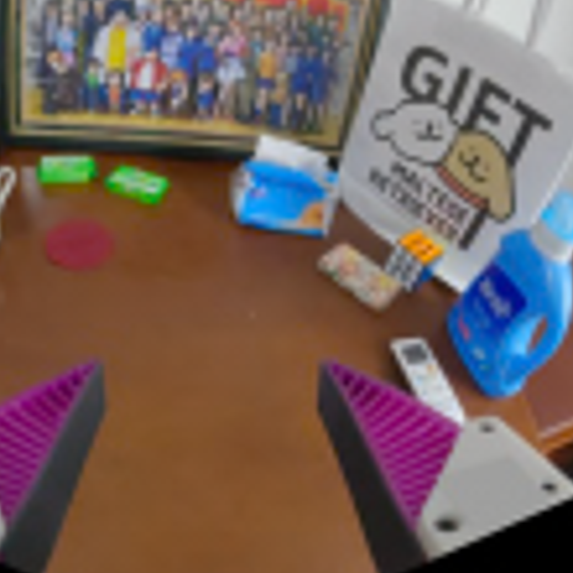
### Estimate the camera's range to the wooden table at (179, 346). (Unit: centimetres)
Depth: 48 centimetres.

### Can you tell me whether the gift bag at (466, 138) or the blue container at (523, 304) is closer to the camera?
I'd say the blue container.

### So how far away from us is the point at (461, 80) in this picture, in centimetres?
Close to 51 centimetres.

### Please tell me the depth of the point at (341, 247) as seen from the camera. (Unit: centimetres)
62 centimetres or so.

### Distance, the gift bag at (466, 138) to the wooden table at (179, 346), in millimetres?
It's about 433 millimetres.

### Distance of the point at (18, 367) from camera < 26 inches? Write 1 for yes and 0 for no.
1

